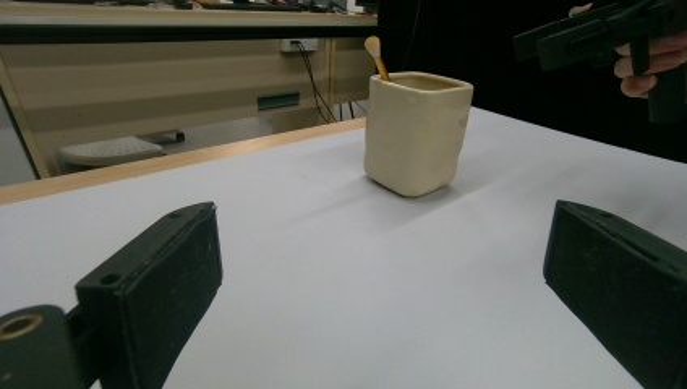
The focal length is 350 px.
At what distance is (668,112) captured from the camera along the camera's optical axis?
1.013ft

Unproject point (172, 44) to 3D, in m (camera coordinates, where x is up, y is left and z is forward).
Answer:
(0.533, 0.609, 1.240)

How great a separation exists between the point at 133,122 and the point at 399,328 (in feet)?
4.511

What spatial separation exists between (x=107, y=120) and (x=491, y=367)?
1418 mm

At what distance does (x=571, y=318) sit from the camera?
223mm

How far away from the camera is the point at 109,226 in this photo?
0.953 ft

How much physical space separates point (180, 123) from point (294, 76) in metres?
0.532

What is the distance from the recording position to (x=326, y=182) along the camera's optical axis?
1.249ft

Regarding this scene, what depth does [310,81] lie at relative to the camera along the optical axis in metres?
1.652

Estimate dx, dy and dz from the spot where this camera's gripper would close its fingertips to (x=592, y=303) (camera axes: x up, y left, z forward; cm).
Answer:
(-1.7, -4.7, -3.4)

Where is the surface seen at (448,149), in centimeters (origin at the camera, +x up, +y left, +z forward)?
(4.4, -10.1, 34.1)

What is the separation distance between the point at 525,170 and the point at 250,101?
1.305 meters

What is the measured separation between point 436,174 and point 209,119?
1302 millimetres

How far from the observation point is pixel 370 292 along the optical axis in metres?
0.237

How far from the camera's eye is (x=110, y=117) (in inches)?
48.13

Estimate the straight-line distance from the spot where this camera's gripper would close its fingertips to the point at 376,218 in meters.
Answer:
0.209

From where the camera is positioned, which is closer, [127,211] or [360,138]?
[127,211]

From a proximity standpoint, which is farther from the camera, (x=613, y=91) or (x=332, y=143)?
(x=613, y=91)

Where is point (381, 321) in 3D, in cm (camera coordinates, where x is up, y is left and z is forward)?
(-7.8, -2.3, 21.5)

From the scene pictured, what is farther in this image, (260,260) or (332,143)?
(332,143)

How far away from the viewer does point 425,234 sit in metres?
0.301

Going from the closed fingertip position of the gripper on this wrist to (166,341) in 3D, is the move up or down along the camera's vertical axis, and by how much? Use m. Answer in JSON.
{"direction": "down", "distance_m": 0.022}

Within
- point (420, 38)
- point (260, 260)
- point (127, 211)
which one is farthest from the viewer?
point (420, 38)

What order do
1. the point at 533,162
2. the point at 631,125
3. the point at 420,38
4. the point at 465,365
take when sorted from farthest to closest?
the point at 420,38 → the point at 631,125 → the point at 533,162 → the point at 465,365

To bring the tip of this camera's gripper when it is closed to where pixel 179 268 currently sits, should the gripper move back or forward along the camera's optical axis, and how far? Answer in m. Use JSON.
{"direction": "back", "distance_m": 0.039}

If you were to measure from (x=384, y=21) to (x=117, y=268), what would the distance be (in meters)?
1.640

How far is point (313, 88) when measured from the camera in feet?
5.472
